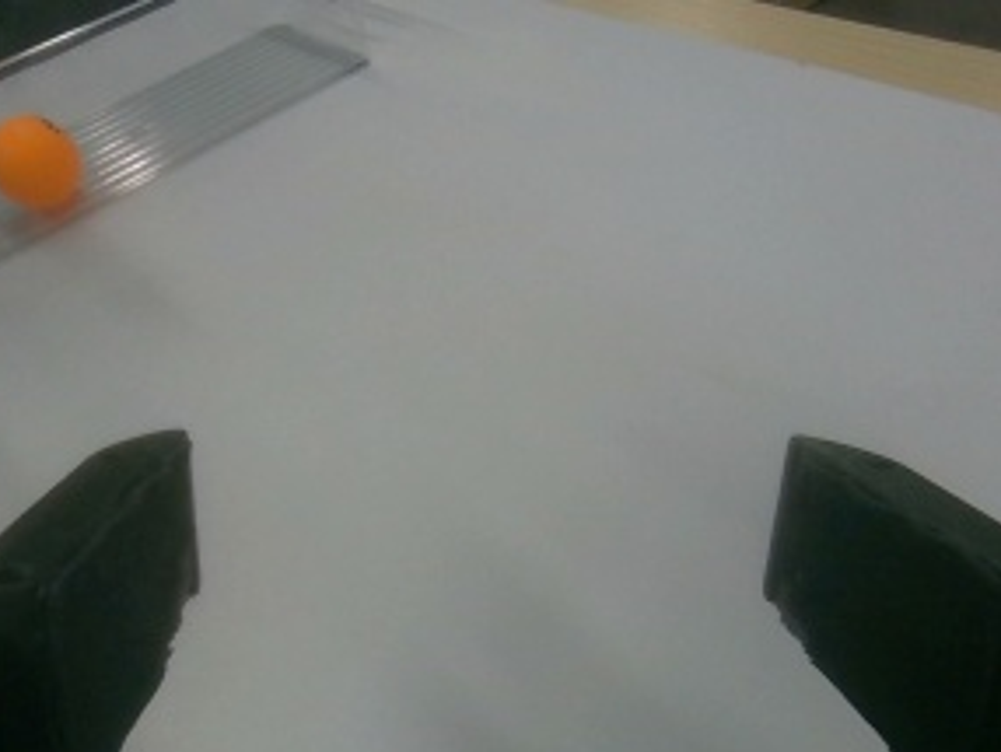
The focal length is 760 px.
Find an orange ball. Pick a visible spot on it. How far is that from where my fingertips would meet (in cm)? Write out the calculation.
Where the fingertips would meet: pixel (471, 463), depth ≈ 11.2 cm
Orange ball: pixel (33, 162), depth ≈ 33.5 cm
Ahead = object depth - fingertip depth = 33.5 - 11.2 = 22.3 cm
Right of the fingertips ≈ -17.6 cm
Down from the fingertips ≈ -12.0 cm
Distance = √(ahead² + right² + down²) = √(22.3² + (-17.6)² + (-12.0)²) = 30.8 cm
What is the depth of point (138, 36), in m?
0.397
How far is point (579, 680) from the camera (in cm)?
18.7
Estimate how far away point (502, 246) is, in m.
0.301
